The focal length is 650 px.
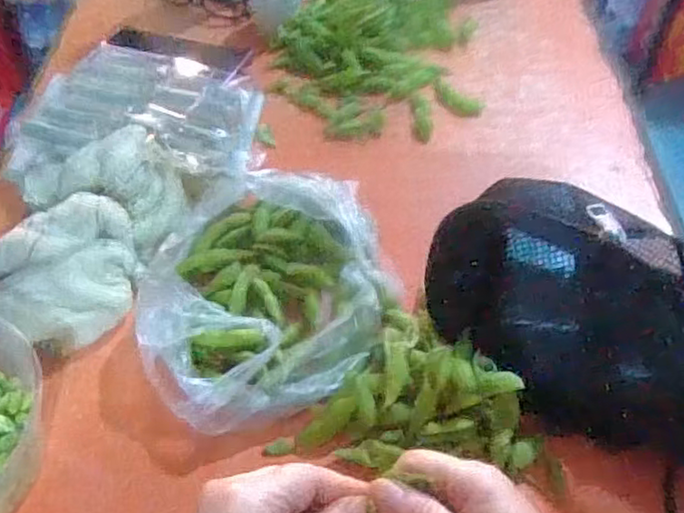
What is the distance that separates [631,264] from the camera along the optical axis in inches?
16.01

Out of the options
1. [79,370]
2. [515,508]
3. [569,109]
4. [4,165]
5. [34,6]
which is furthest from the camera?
[34,6]

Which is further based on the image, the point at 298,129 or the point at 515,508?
the point at 298,129

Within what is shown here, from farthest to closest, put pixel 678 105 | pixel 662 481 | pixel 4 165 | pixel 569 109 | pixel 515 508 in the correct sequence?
pixel 678 105 → pixel 569 109 → pixel 4 165 → pixel 662 481 → pixel 515 508

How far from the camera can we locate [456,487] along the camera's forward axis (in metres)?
0.32

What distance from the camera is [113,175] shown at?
493 millimetres

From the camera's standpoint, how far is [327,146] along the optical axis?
0.59 metres

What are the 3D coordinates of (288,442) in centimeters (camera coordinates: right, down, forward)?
(-3.5, 12.0, 41.3)

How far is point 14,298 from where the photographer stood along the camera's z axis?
1.452ft

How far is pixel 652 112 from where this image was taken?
201.5cm

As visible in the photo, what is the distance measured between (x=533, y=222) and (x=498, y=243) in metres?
0.02

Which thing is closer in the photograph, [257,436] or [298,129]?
[257,436]

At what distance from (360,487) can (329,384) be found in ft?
0.34

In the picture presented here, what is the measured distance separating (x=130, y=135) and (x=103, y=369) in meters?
0.19

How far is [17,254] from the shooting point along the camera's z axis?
450 mm

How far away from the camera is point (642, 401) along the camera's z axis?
40.1 cm

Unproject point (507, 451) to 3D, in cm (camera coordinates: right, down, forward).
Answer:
(10.0, 11.9, 40.1)

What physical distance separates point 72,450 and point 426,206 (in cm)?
33.2

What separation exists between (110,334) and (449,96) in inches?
15.10

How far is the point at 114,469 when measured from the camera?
40.5 centimetres

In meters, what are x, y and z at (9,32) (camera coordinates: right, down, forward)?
(-0.932, -0.627, 1.761)

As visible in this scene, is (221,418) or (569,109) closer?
(221,418)

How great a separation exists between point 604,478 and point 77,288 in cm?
36.3
